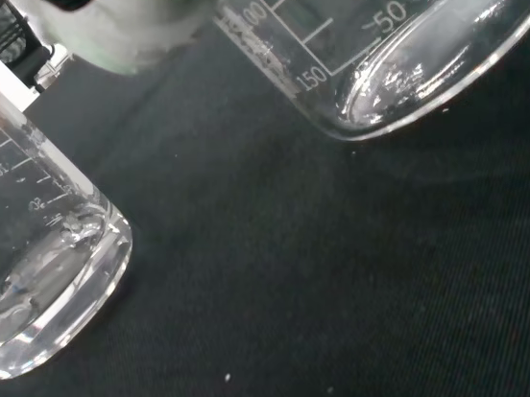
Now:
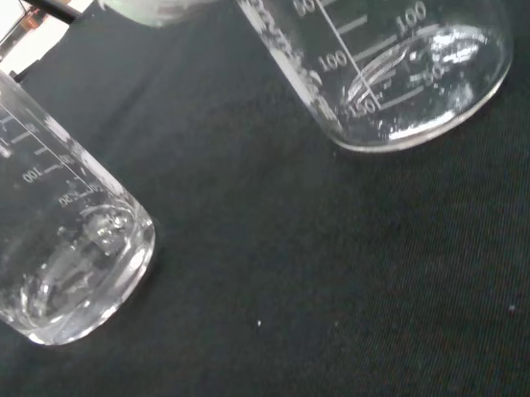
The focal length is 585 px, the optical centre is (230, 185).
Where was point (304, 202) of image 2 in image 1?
[309, 214]
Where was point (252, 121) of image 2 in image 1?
[263, 117]
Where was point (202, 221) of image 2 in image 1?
[185, 234]
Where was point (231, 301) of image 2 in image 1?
[200, 342]
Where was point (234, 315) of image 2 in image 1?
[200, 362]
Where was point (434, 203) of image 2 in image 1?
[487, 219]
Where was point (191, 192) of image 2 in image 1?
[181, 199]
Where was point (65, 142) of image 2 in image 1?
[18, 128]
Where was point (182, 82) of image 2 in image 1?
[197, 80]
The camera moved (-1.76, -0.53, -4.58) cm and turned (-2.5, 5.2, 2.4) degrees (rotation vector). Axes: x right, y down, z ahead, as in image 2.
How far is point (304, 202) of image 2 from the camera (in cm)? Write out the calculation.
Match in image 1: (309, 214)
Lens distortion: small
Corrected for the turn = (309, 214) rotated by (2.5, -5.2, -2.4) degrees = (256, 186)
Shift in x = 256 - 304 = -48 px
Pixels from centre = 256 - 230 = 26 px
Depth = (focal length · move right - pixels from centre · move ahead) / shift = (585 · (-1.76) - 26 · (-4.58)) / (-48) = (-1029.6 - (-119.08)) / (-48) = -910.52 / (-48) = 19.0 cm
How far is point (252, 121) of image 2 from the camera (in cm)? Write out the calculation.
Match in image 1: (263, 117)
Lens distortion: small
Corrected for the turn = (263, 117) rotated by (2.5, -5.2, -2.4) degrees = (206, 91)
Shift in x = 206 - 252 = -46 px
Pixels from centre = 206 - 230 = -24 px
Depth = (focal length · move right - pixels from centre · move ahead) / shift = (585 · (-1.76) - (-24) · (-4.58)) / (-46) = (-1029.6 - 109.92) / (-46) = -1139.52 / (-46) = 24.8 cm
